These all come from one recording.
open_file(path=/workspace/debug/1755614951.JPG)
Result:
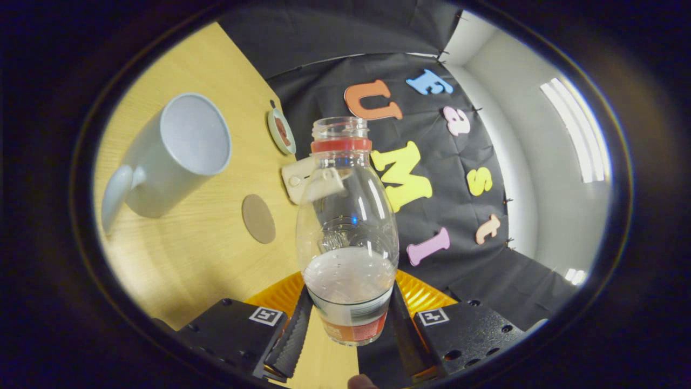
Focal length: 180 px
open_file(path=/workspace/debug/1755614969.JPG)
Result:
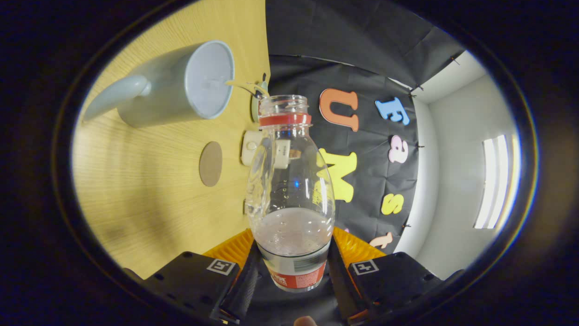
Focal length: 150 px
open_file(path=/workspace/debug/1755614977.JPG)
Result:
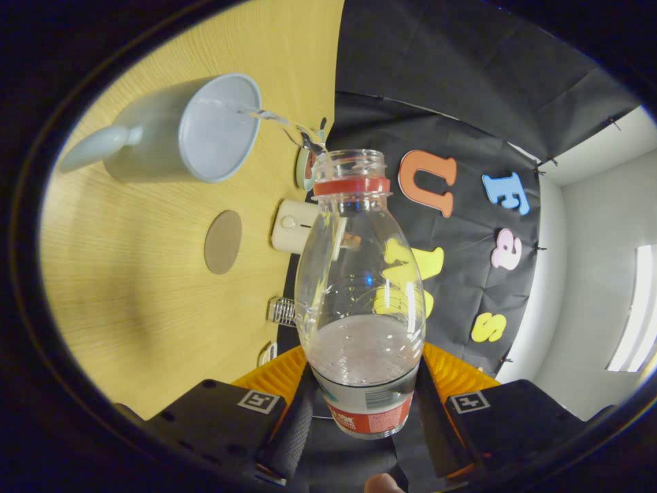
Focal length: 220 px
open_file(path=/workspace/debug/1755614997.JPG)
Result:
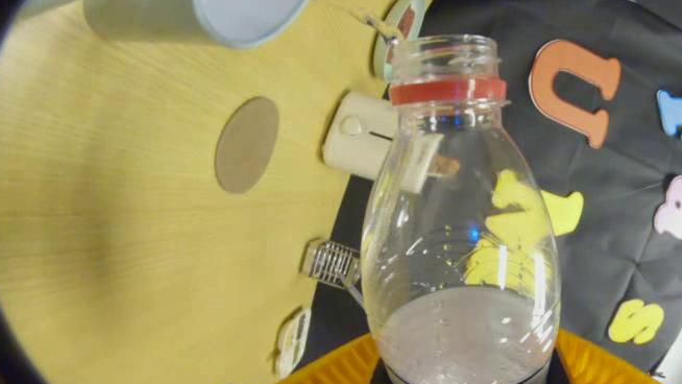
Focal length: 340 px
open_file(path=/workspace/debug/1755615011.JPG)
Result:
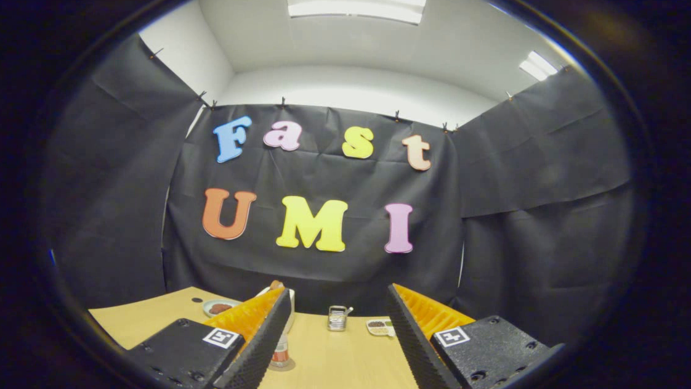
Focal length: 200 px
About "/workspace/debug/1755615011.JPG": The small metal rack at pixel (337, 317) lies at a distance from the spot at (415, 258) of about 57cm.
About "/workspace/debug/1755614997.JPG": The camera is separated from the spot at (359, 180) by 83cm.
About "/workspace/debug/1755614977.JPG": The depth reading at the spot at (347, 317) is 8cm.
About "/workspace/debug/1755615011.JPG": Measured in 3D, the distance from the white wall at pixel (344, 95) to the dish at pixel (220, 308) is 198cm.
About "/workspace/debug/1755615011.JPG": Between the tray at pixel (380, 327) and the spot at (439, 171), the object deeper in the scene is the spot at (439, 171).
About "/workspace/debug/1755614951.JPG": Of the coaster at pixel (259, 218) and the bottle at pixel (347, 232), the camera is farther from the coaster.
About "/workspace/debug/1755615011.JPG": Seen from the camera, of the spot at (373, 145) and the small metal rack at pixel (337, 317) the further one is the spot at (373, 145).
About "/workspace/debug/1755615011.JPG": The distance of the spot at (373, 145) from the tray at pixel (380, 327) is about 116cm.
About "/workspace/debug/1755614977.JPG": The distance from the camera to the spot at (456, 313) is 92cm.
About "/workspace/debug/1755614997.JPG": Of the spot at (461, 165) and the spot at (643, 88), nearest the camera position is the spot at (461, 165).
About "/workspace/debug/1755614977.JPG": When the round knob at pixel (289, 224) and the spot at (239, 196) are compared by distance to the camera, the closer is the spot at (239, 196).
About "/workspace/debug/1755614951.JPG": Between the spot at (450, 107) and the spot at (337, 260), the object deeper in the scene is the spot at (450, 107).
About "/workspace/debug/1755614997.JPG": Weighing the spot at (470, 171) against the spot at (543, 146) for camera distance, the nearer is the spot at (470, 171).
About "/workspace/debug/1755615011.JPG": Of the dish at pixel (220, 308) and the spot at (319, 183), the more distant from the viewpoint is the spot at (319, 183).
